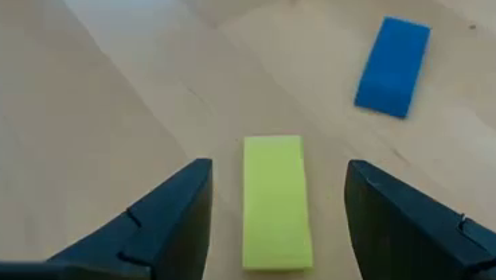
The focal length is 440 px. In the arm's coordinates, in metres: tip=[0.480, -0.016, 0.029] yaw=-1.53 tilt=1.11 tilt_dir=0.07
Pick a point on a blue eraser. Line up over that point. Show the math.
Blue eraser: at (390, 77)
Spot straight below the gripper: (285, 227)
Gap right in the picture ≈ 0.045 m
Gap up in the picture ≈ 0.061 m
Picture right, in the arm's axes = (cos(yaw), sin(yaw)) = (cos(-1.53), sin(-1.53)) = (0.041, -0.999)
Picture up, in the arm's axes = (-sin(yaw), cos(yaw)) = (0.999, 0.041)
Move = gap right × picture right + gap up × picture up = 0.045 × (0.041, -0.999) + 0.061 × (0.999, 0.041) = (0.063, -0.042) m
Goal = tip + move = (0.480, -0.016) + (0.063, -0.042) = (0.543, -0.058) m
Length of the move = √(0.063² + (-0.042)²) = 0.076 m
Lined up already (within 0.02 m)? 0.076 ≥ 0.02, so no
